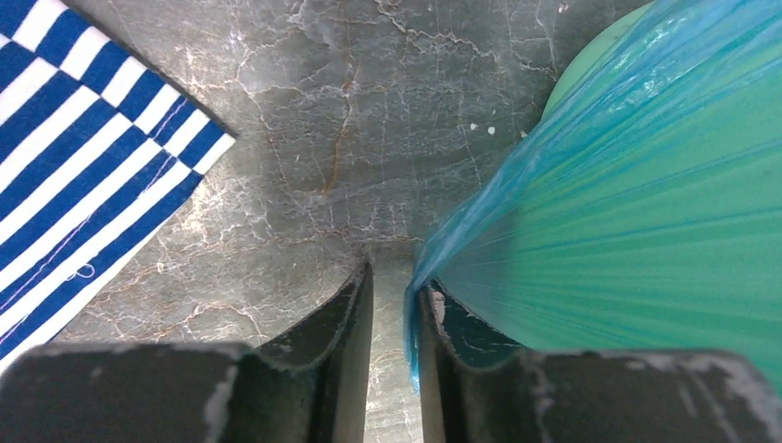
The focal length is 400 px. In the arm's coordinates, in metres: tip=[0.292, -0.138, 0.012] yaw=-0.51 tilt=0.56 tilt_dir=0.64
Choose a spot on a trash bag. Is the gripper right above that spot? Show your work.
Trash bag: at (610, 249)
Where the gripper would land: (389, 266)
Offset right in the picture ≈ 0.094 m
Offset up in the picture ≈ 0.000 m
Picture right, in the arm's axes = (cos(yaw), sin(yaw)) = (cos(-0.51), sin(-0.51)) = (0.873, -0.488)
Picture up, in the arm's axes = (-sin(yaw), cos(yaw)) = (0.488, 0.873)
Move = offset right × picture right + offset up × picture up = 0.094 × (0.873, -0.488) + 0.000 × (0.488, 0.873) = (0.082, -0.046) m
Goal = tip + move = (0.292, -0.138) + (0.082, -0.046) = (0.374, -0.184) m
Length of the move = √(0.082² + (-0.046)²) = 0.094 m
Lined up (within 0.02 m)? 0.094 ≥ 0.02, so no
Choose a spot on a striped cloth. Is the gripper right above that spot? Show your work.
Striped cloth: at (112, 147)
Where the gripper would land: (389, 266)
Offset right in the picture ≈ -0.079 m
Offset up in the picture ≈ 0.052 m
Picture right, in the arm's axes = (cos(yaw), sin(yaw)) = (cos(-0.51), sin(-0.51)) = (0.873, -0.488)
Picture up, in the arm's axes = (-sin(yaw), cos(yaw)) = (0.488, 0.873)
Move = offset right × picture right + offset up × picture up = -0.079 × (0.873, -0.488) + 0.052 × (0.488, 0.873) = (-0.044, 0.084) m
Goal = tip + move = (0.292, -0.138) + (-0.044, 0.084) = (0.248, -0.054) m
Length of the move = √((-0.044)² + 0.084²) = 0.095 m
Lined up (within 0.02 m)? 0.095 ≥ 0.02, so no
